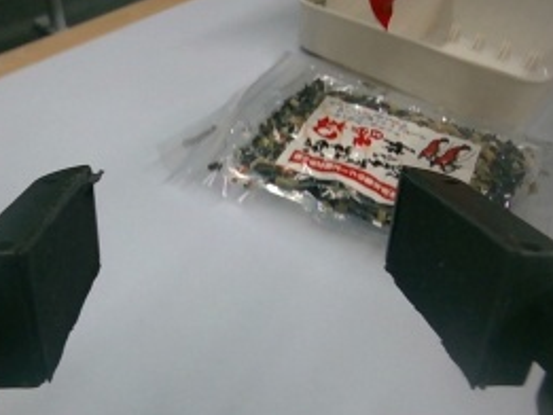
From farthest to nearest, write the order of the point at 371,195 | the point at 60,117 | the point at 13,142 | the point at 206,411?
the point at 60,117, the point at 13,142, the point at 371,195, the point at 206,411

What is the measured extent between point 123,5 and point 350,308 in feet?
7.188

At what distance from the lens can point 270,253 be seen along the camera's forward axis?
280 mm

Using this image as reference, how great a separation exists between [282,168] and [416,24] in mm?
247

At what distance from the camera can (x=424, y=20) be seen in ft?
1.555

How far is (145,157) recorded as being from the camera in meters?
0.329

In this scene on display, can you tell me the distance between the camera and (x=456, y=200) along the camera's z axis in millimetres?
95

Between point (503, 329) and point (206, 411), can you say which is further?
point (206, 411)

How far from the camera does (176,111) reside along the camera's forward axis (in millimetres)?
374

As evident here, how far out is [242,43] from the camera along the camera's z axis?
18.48 inches

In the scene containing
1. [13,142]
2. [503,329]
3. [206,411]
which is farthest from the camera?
[13,142]

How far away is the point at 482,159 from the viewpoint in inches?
13.56

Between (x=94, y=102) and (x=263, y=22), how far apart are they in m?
0.225

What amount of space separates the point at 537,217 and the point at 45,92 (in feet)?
1.254

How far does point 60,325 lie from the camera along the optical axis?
8.1cm

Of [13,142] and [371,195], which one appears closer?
[371,195]

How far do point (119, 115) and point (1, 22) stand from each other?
6.431 feet

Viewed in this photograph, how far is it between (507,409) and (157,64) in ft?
1.221

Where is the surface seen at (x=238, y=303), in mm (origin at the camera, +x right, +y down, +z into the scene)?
(-22, 53, 253)

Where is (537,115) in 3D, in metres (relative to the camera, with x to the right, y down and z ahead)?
(0.216, -0.077, 0.419)

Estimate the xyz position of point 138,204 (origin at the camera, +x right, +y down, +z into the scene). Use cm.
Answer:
(-9.2, -0.2, 29.7)

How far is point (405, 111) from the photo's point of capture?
0.381m

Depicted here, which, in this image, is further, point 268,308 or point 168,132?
point 168,132
